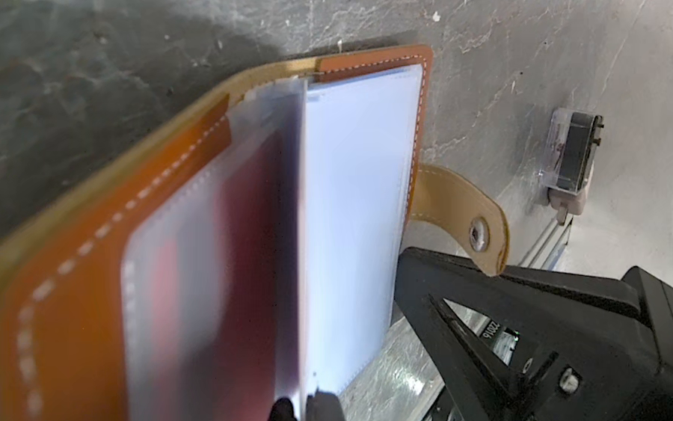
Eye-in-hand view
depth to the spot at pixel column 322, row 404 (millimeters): 97
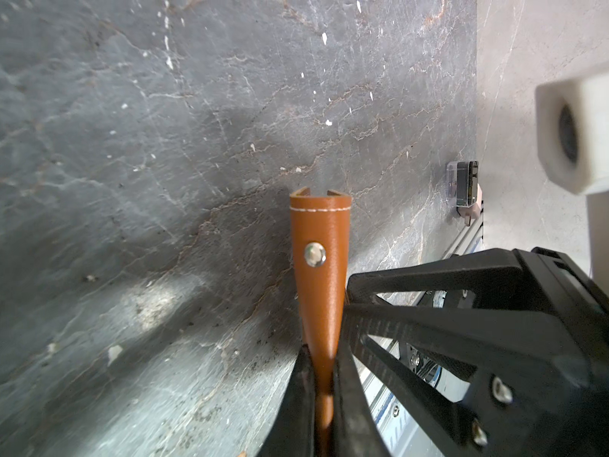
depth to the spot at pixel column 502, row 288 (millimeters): 110
